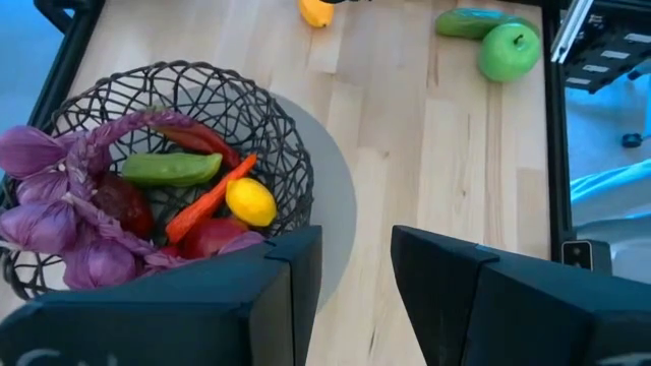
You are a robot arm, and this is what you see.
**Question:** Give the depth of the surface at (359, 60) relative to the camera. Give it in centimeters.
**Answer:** 50.7 cm

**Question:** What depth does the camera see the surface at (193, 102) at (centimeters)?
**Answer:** 42.2 cm

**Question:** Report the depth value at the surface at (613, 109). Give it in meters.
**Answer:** 1.356 m

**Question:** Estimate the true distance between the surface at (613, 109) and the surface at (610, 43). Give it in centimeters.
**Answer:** 106.5 cm

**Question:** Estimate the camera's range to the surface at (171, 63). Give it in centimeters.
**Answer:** 38.0 cm

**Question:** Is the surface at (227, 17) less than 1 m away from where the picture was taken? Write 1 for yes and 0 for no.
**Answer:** 1

